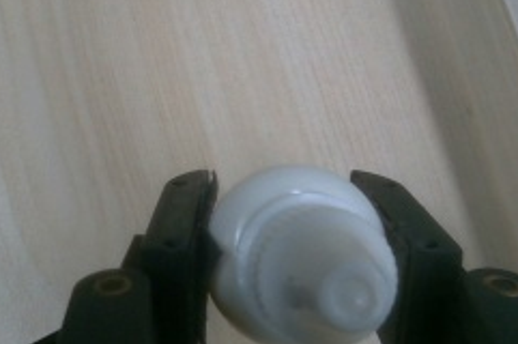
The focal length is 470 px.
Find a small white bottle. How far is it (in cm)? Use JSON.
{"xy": [297, 265], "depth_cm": 6.8}
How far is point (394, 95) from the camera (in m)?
0.144
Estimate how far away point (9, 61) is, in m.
0.140
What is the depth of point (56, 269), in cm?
13.8
